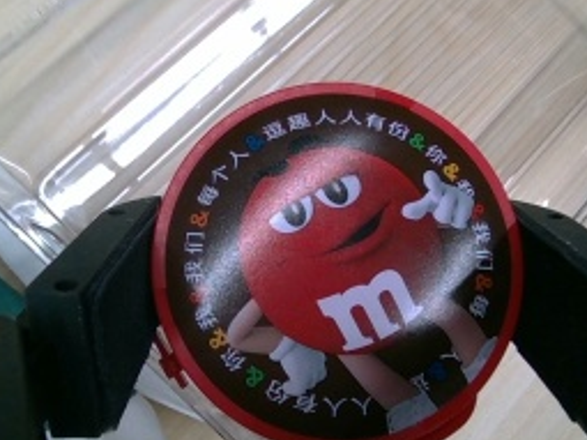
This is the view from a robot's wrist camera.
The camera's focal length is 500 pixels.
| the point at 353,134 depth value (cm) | 9.0 |
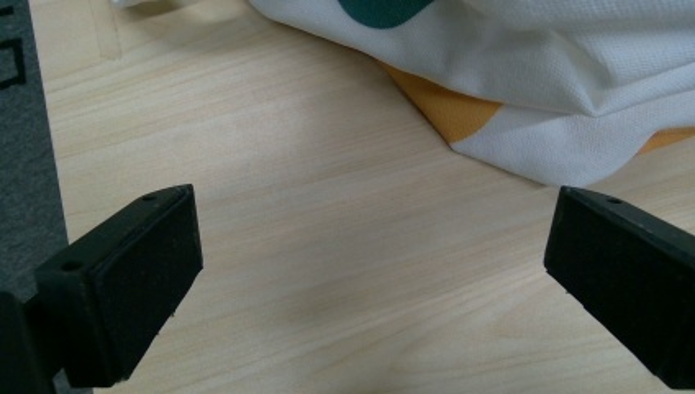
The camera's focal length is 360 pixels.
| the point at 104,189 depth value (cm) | 14.9 |
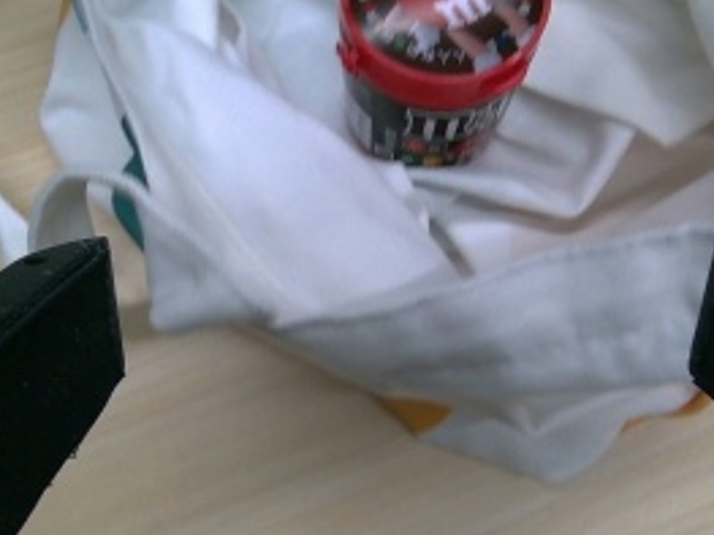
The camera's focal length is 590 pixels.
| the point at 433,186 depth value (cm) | 19.6 |
